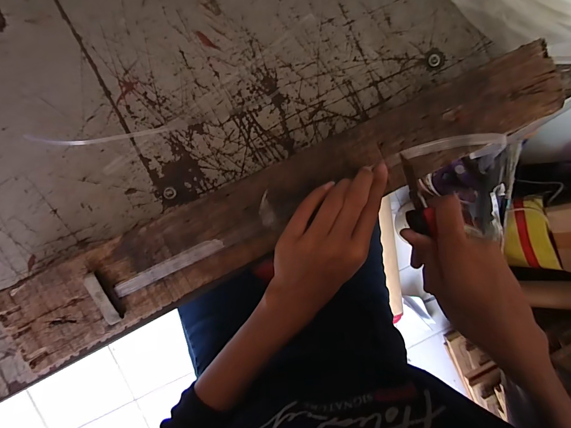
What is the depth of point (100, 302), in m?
0.242
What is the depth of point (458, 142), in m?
0.284
